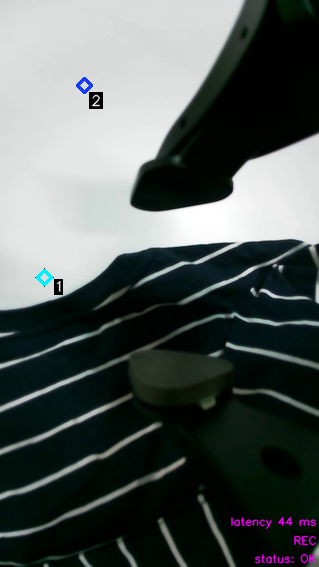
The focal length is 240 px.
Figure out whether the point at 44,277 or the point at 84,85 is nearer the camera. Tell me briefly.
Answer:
That's the point at 44,277.
